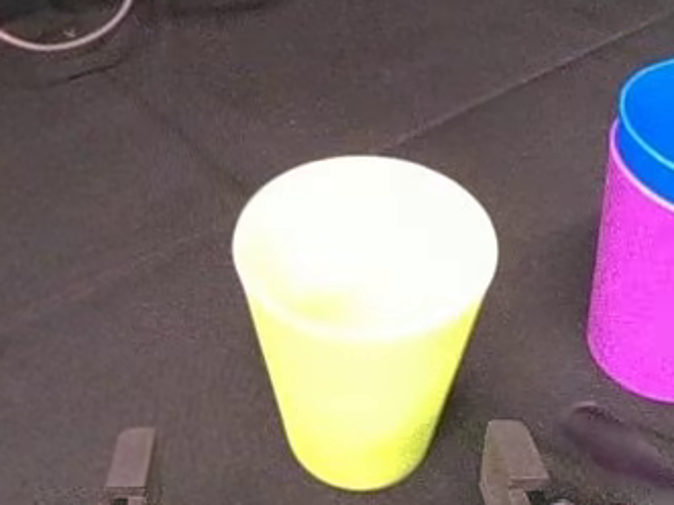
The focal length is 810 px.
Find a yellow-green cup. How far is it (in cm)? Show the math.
Pixel: (365, 253)
Edge pixels: (291, 446), (398, 160)
Size in pixels = √((398 − 291)² + (446 − 160)²) = 305 px
Real size ≈ 8.9 cm
Distance from the camera = focal length × real size ÷ size in pixels = 810 × 8.9 ÷ 305 = 23.6 cm
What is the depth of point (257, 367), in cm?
27.0
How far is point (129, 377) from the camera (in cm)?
26.9
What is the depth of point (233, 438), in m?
0.249
